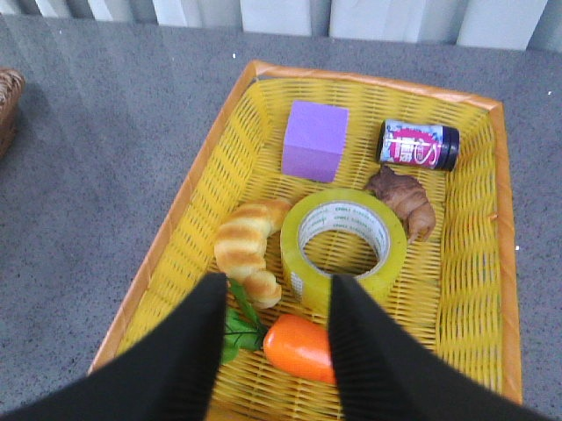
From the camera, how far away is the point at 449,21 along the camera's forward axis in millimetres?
618

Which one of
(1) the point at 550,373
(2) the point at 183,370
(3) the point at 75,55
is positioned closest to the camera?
(2) the point at 183,370

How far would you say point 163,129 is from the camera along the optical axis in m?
0.541

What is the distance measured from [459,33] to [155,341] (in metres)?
0.658

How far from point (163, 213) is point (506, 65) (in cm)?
49.3

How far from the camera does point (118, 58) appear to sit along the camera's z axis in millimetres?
623

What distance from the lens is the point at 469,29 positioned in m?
0.601

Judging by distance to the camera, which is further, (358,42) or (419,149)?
(358,42)

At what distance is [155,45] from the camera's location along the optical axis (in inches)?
25.11

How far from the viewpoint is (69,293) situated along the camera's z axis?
425mm

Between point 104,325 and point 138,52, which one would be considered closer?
point 104,325

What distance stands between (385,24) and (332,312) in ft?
1.903

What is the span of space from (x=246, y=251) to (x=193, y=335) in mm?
299

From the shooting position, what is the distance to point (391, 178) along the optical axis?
446mm

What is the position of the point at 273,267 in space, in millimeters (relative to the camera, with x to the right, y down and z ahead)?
(-4, 65, 418)

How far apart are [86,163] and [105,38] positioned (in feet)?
0.800

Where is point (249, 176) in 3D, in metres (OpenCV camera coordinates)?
(-0.031, -0.026, 0.480)

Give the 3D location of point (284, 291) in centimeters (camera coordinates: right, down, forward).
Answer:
(0.6, 8.5, 40.3)

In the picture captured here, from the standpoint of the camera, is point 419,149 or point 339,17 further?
point 339,17

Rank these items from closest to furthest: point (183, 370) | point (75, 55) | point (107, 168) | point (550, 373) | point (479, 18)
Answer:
point (183, 370) → point (550, 373) → point (107, 168) → point (479, 18) → point (75, 55)

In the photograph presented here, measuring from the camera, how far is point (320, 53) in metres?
0.617

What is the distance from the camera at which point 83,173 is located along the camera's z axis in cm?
50.4

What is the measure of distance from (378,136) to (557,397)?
0.303 metres
